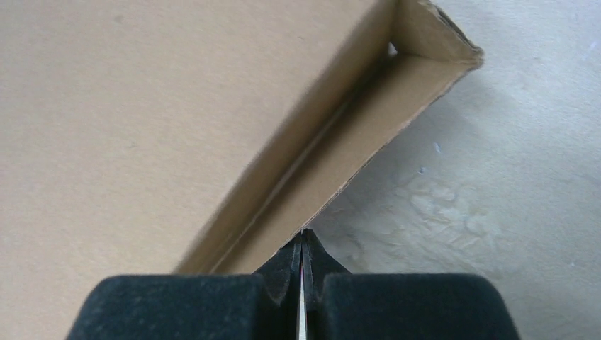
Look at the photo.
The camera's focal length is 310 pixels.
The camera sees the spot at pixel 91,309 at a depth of 3 centimeters.
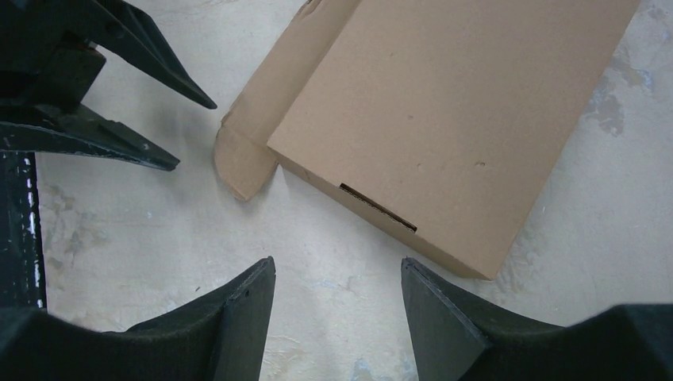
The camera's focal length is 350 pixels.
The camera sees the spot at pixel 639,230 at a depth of 29 centimeters.
